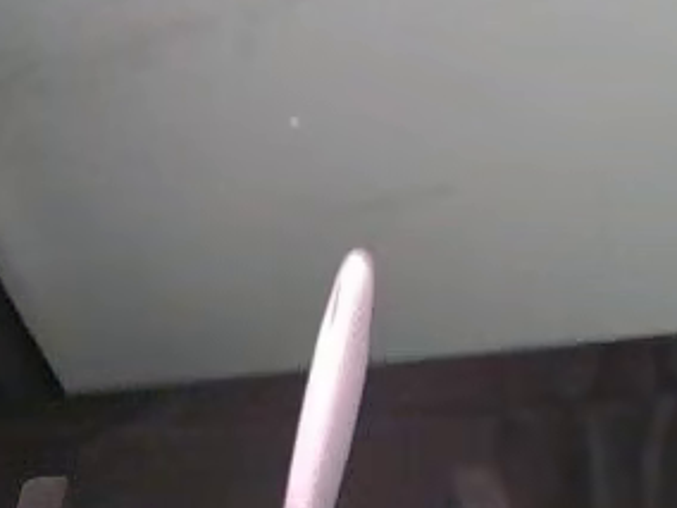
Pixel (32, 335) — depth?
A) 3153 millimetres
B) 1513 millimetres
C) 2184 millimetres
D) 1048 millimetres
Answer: D
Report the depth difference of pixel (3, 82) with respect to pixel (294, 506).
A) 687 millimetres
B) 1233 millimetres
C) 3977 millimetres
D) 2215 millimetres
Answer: A
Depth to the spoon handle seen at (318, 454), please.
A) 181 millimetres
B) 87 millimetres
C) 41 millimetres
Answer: A
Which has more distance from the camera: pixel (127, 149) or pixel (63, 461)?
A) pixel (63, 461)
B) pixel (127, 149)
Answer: B
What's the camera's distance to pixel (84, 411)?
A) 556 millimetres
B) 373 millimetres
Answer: A
